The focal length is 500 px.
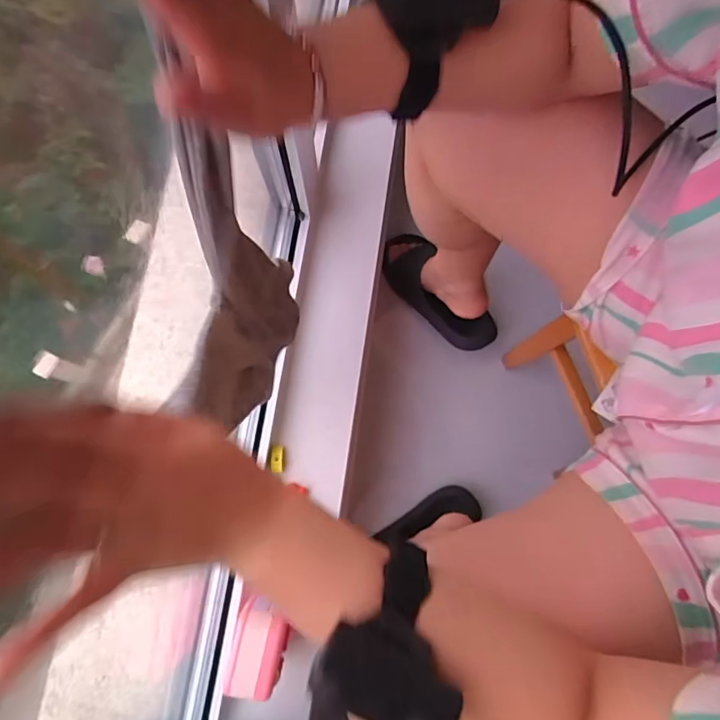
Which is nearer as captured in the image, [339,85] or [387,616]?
[387,616]

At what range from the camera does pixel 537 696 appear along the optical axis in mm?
262

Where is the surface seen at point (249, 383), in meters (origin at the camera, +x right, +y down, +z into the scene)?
(-0.107, 0.022, 0.476)

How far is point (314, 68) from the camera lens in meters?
0.303

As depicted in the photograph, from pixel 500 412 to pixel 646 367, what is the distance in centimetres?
64.6

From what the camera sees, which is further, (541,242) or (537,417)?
(537,417)

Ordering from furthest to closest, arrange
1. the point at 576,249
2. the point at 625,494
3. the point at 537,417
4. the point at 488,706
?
the point at 537,417 > the point at 576,249 > the point at 625,494 > the point at 488,706

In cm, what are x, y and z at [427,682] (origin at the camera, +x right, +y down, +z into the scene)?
(3.2, 15.4, 23.6)

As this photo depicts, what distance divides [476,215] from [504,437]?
1.931 ft

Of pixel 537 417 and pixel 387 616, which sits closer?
pixel 387 616

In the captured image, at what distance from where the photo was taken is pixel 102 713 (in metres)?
0.667

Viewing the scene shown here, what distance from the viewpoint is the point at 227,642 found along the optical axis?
2.108 ft

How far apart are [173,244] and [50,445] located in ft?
2.279

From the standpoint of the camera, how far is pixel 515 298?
0.812 m

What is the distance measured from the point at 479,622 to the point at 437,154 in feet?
1.335

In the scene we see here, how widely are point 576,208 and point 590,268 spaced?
0.066 meters

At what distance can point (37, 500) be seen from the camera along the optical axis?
0.192 m

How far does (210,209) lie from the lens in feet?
1.152

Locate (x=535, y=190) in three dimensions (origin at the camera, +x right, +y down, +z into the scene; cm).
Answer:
(16.9, -16.4, 47.7)

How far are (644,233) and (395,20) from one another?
0.946 feet

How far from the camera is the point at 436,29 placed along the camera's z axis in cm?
30.5

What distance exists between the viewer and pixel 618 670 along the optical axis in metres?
0.284

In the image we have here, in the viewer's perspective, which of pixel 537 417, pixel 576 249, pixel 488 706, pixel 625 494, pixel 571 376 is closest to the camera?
pixel 488 706
